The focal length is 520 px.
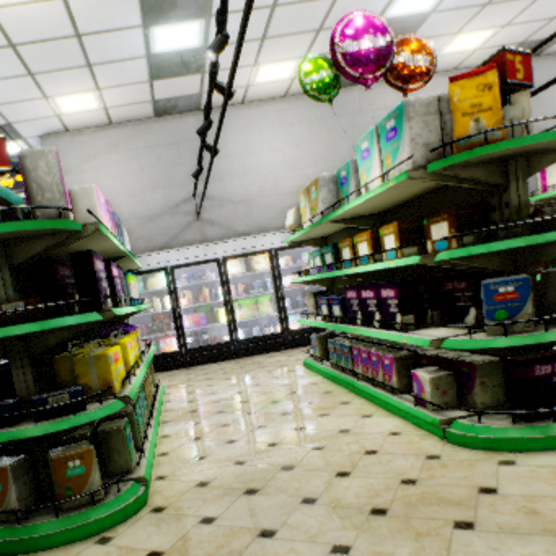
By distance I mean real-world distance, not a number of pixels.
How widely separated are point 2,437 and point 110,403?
0.69m

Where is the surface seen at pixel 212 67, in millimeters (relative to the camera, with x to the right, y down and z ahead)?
(-630, -1856, 5078)

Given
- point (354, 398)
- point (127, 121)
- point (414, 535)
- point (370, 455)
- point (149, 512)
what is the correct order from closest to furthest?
point (414, 535) → point (149, 512) → point (370, 455) → point (354, 398) → point (127, 121)

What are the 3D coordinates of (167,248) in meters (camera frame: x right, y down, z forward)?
(-2.34, -0.55, 10.88)

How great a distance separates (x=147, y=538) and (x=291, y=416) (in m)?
2.52

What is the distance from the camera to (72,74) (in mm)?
8319

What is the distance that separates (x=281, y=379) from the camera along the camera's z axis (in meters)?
7.26

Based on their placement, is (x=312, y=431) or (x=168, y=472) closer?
(x=168, y=472)

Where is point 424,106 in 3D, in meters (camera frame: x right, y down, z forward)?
(0.97, -1.13, 4.00)

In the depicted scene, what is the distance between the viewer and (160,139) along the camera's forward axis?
36.0 feet

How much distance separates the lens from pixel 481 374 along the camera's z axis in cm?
397

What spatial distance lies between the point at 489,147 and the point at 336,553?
2.55 meters

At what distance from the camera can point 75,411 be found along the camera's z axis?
2985 mm

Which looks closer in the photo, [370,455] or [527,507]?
[527,507]

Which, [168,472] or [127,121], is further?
[127,121]

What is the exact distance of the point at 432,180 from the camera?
3905 mm

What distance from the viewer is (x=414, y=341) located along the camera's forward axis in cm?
408

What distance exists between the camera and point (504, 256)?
383 centimetres

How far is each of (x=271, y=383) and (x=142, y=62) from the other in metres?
5.35

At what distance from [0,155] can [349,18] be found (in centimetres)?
407

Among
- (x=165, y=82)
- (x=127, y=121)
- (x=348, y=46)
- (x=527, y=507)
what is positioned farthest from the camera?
(x=127, y=121)

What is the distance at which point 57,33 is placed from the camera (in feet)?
23.4

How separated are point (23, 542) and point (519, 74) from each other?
424 cm
